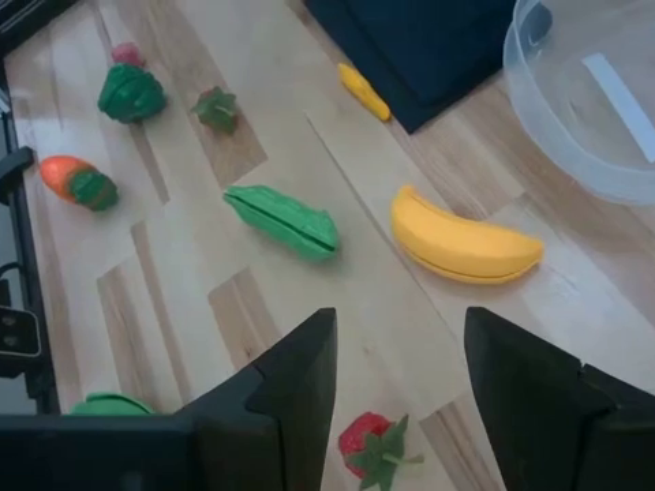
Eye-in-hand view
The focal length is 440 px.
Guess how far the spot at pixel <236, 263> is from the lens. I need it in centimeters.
Close to 33.4 cm.

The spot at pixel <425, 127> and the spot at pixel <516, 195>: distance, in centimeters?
8.5 cm

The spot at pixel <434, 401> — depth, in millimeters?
The depth is 247 mm.

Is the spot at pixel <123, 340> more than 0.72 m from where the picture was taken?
nope

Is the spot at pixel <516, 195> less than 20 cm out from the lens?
nope

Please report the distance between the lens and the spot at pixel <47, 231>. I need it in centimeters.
Estimated at 43.2 cm.

